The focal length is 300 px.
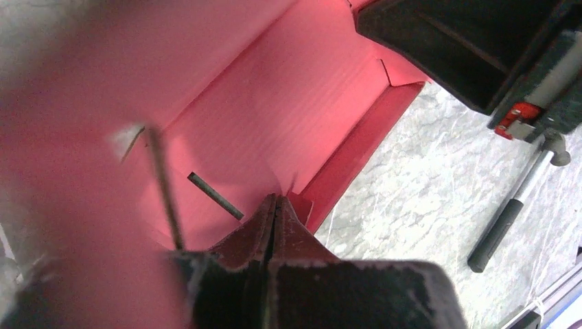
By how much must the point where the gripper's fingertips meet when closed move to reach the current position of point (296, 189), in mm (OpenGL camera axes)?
(10, 5, -16)

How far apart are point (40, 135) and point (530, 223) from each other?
440 millimetres

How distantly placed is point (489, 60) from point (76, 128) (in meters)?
0.162

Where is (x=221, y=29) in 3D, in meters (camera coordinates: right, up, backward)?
(-0.030, 0.059, -0.128)

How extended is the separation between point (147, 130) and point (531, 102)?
14.7 cm

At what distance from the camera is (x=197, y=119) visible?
0.425 ft

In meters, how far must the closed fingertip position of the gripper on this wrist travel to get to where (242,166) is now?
0.025

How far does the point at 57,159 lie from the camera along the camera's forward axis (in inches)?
4.33

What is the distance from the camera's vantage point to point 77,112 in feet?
0.362

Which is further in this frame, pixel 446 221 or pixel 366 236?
pixel 446 221

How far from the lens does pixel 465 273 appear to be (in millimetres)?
286

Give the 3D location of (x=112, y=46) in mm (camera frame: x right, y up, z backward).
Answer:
(-68, 46, -111)

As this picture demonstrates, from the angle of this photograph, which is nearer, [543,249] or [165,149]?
[165,149]

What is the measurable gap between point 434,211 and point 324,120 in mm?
136

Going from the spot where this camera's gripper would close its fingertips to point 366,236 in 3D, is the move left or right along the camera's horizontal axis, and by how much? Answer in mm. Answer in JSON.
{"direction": "right", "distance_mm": 58}

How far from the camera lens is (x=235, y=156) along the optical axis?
0.467 feet

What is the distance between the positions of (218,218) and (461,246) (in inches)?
9.30

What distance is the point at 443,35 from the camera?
0.129 metres

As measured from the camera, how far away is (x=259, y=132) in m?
0.146

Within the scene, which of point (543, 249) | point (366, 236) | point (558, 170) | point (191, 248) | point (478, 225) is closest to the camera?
point (191, 248)

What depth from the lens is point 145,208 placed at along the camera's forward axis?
0.414ft

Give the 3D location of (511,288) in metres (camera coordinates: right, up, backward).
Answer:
(0.265, -0.146, -0.350)

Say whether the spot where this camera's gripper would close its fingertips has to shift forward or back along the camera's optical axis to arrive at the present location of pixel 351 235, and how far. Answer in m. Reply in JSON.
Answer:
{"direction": "forward", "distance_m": 0.047}

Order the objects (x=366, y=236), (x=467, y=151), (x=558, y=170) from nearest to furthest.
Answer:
(x=366, y=236) < (x=467, y=151) < (x=558, y=170)

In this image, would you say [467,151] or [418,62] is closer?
[418,62]

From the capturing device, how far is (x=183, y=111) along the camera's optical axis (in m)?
0.126

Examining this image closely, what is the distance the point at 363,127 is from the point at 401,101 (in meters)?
0.028
